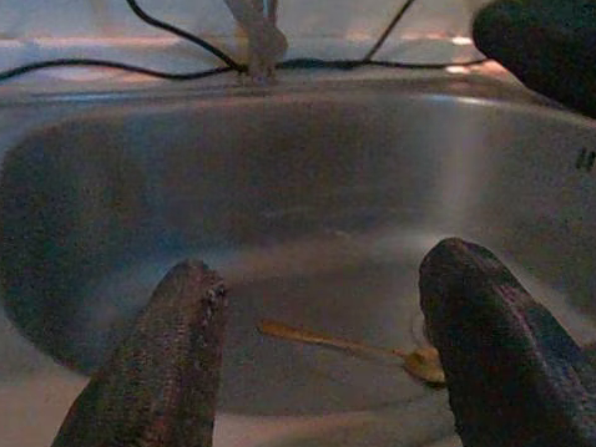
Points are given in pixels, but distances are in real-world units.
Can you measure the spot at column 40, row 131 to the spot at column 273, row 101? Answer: ~20.3 centimetres
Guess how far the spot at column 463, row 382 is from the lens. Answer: ~8.4 centimetres
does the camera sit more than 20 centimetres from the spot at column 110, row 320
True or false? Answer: true
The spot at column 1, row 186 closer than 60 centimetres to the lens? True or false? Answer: true
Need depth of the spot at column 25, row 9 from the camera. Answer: ~42.2 centimetres
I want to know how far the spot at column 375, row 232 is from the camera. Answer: ~56.5 centimetres
